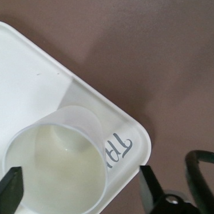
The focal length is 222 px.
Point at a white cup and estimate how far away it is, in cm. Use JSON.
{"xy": [57, 173], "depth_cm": 20.3}
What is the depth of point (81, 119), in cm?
19.1
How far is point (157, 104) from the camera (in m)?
0.225
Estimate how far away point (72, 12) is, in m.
0.215
